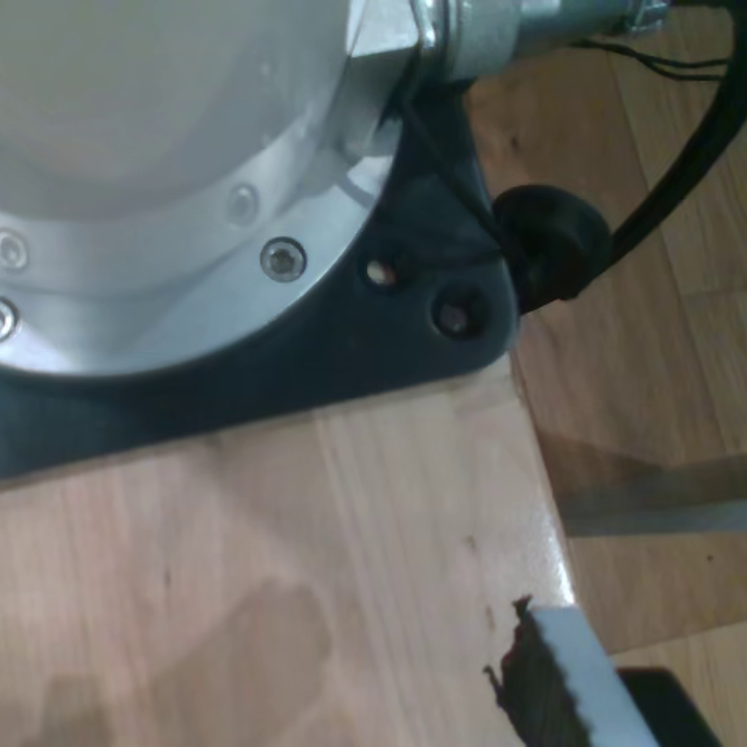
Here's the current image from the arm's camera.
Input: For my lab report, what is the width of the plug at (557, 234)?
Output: ~0.8 inches
